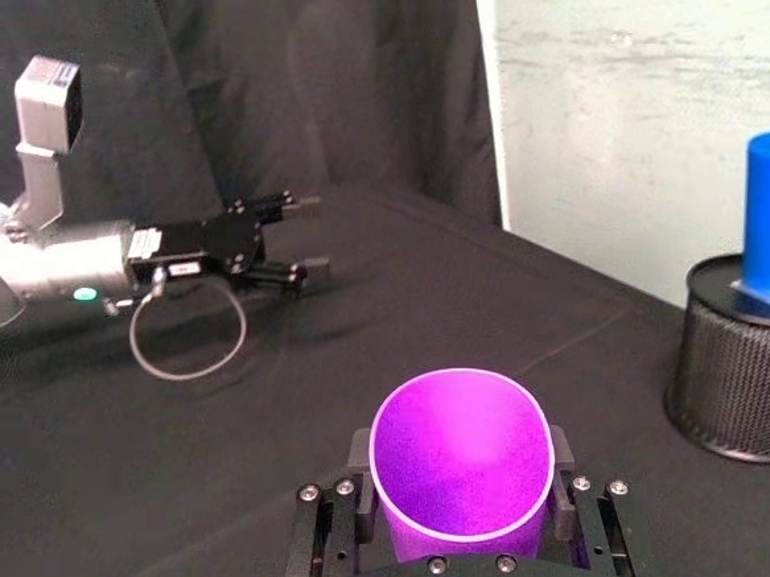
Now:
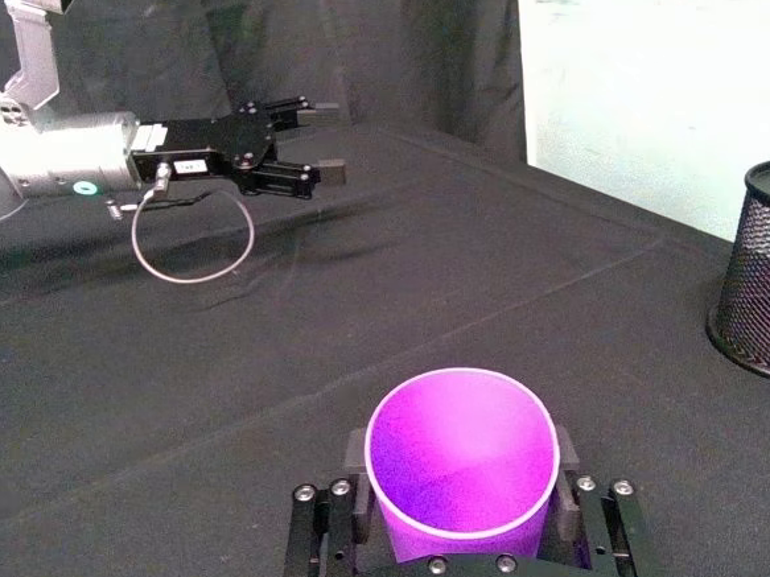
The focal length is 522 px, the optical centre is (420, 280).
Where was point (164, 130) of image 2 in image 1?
[158, 235]
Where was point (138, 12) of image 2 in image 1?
[121, 94]
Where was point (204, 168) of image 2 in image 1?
[197, 269]
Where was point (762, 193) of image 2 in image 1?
[701, 297]
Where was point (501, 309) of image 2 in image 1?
hidden
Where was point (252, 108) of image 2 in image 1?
[240, 207]
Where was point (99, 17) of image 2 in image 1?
[84, 101]
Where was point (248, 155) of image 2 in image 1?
[239, 257]
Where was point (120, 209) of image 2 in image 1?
[116, 305]
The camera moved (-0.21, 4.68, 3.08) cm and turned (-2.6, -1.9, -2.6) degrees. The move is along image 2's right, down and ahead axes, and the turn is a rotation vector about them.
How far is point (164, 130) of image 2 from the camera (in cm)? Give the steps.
In image 1: (158, 235)
Lens distortion: small
Without the rotation = (158, 235) rotated by (2.6, 1.9, 2.6) degrees = (181, 201)
Shift in y = 201 - 130 = 71 px
Pixels from centre = 201 - 280 = -79 px
Depth = (focal length · move down - pixels from centre · move ahead) / shift = (522 · 4.68 - (-79) · 3.08) / 71 = (2442.96 - (-243.32)) / 71 = 2686.28 / 71 = 37.8 cm
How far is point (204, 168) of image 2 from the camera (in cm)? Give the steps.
In image 1: (197, 269)
Lens distortion: small
Without the rotation = (197, 269) rotated by (2.6, 1.9, 2.6) degrees = (218, 236)
Shift in y = 236 - 168 = 68 px
Pixels from centre = 236 - 280 = -44 px
Depth = (focal length · move down - pixels from centre · move ahead) / shift = (522 · 4.68 - (-44) · 3.08) / 68 = (2442.96 - (-135.52)) / 68 = 2578.48 / 68 = 37.9 cm
